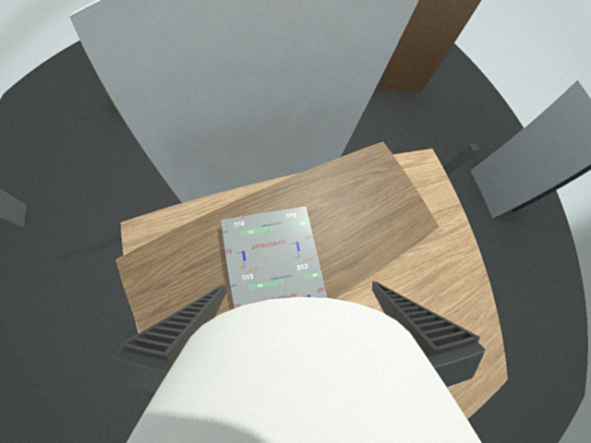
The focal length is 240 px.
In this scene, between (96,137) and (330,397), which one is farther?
(96,137)

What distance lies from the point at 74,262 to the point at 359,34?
1984mm

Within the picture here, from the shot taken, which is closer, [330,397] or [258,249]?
[330,397]

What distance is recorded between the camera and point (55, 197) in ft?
4.068

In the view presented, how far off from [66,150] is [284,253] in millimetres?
2353

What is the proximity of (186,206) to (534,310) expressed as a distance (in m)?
2.993

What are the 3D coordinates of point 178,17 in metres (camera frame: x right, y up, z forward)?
(-0.240, 0.418, 0.322)

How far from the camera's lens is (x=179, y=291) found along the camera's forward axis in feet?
1.262

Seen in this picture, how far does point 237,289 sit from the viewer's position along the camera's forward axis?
376 millimetres

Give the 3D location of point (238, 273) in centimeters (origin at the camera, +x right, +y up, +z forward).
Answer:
(-9.5, -8.7, 38.5)

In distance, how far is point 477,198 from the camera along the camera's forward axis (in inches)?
67.58

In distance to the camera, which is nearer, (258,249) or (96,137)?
(258,249)

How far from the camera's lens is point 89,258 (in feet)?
3.824

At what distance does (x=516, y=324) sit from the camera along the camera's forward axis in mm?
1377

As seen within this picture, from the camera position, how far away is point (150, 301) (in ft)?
1.212

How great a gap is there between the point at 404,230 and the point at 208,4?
0.638m

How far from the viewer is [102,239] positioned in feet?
4.009
